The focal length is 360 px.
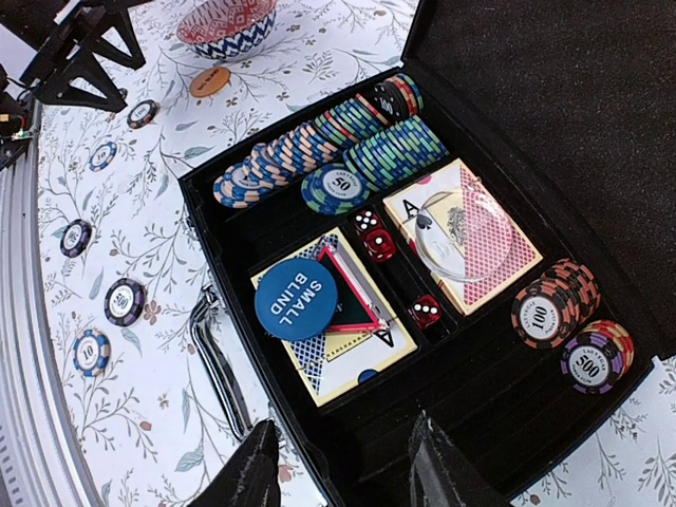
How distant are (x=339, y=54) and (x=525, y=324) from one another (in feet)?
1.014

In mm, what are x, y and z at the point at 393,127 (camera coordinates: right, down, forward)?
(37, -86, 239)

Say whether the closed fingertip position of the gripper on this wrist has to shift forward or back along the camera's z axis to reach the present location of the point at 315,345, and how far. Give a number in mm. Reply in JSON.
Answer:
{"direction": "forward", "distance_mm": 106}

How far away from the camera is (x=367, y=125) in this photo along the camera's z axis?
24.7 centimetres

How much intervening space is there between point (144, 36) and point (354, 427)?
602 millimetres

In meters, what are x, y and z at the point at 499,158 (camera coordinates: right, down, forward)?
(0.106, -0.062, 0.219)

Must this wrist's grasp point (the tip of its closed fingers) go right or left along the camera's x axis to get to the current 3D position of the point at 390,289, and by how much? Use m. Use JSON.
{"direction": "right", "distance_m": 0.029}

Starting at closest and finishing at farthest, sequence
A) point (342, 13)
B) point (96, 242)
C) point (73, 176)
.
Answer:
point (96, 242), point (73, 176), point (342, 13)

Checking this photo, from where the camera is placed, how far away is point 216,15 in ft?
1.169

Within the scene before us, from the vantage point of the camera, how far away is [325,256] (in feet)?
0.711

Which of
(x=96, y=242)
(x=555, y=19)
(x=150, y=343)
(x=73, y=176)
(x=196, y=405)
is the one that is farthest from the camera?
(x=73, y=176)

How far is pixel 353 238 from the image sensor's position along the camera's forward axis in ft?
0.752

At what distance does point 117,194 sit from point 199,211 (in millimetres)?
146

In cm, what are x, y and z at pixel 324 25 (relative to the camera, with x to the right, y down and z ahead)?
(-1.8, -26.5, 36.7)

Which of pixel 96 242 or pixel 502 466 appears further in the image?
pixel 96 242

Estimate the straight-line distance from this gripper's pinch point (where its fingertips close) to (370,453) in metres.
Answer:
0.113

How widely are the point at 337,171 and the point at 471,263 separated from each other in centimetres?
11.1

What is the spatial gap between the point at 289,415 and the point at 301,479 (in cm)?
5.7

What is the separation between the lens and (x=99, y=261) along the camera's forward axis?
0.278 meters

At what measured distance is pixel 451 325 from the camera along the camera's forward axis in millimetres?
199

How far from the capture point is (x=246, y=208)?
0.247 meters

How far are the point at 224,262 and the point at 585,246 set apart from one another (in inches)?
8.85

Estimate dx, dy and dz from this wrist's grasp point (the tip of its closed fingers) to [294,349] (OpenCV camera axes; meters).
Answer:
(-0.028, 0.004, 0.107)

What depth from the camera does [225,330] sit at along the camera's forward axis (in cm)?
23.7

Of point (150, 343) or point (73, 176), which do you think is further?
point (73, 176)

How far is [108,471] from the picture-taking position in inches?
7.95

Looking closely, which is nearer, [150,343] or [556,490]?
[556,490]
